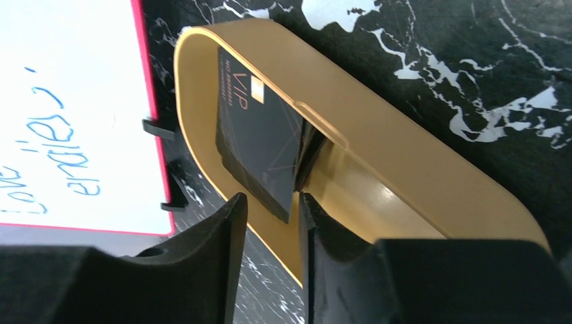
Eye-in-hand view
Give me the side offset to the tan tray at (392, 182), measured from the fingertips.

39 mm right to line up with the tan tray at (392, 182).

